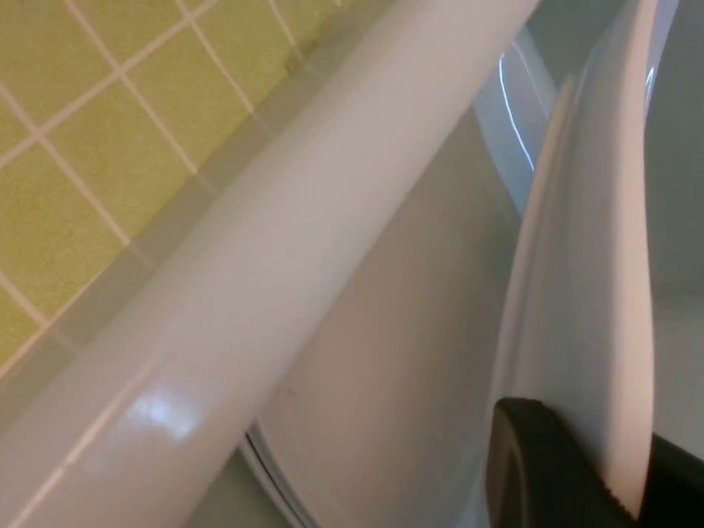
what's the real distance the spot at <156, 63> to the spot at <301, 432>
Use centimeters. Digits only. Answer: 14.4
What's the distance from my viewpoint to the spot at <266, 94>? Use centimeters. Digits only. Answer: 27.8
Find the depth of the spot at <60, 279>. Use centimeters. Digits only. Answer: 20.8
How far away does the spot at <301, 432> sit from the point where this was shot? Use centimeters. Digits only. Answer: 23.7
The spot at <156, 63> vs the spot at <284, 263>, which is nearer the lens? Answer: spot at <284, 263>
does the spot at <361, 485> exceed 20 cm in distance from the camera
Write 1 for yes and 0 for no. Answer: 1
